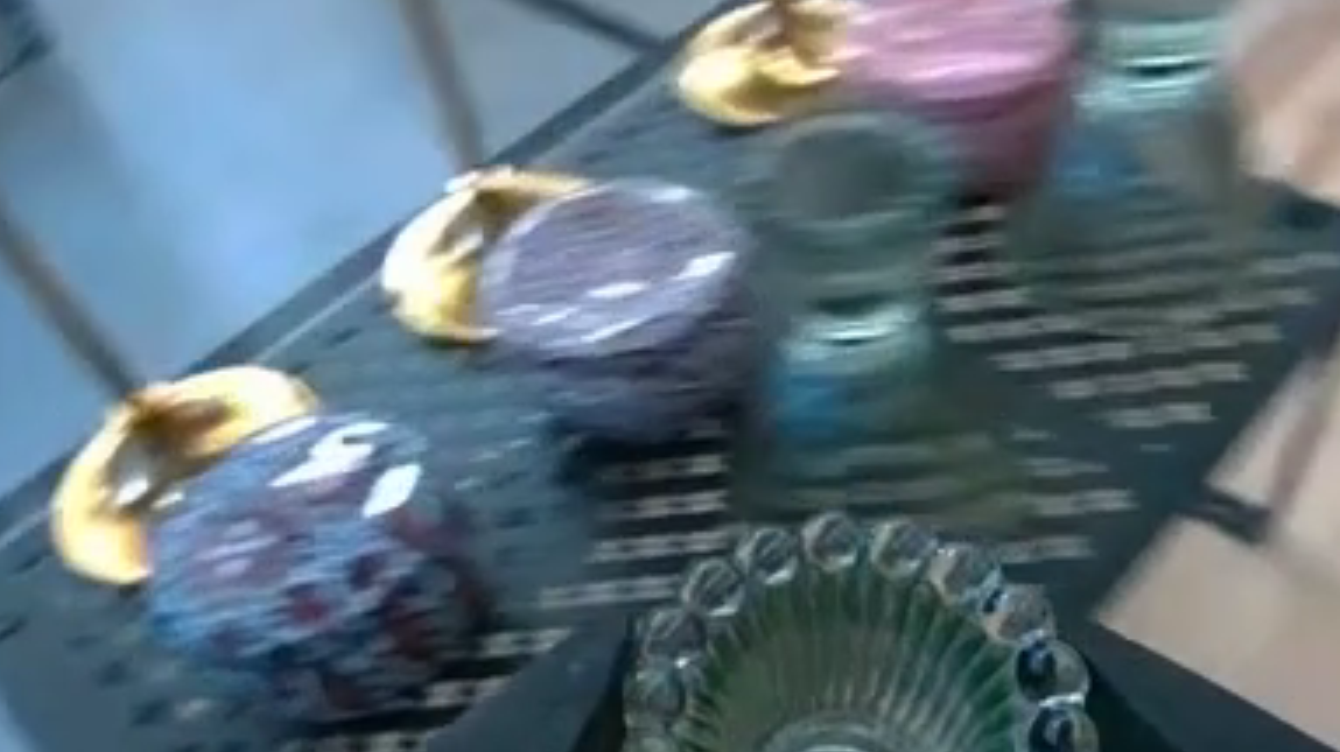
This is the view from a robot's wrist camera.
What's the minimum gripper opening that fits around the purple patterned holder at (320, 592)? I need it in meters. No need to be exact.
0.07
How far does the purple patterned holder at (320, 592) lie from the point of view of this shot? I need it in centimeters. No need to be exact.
25
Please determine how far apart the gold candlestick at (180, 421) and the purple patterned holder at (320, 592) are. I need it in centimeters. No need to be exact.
10
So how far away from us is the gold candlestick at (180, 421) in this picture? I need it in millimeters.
317
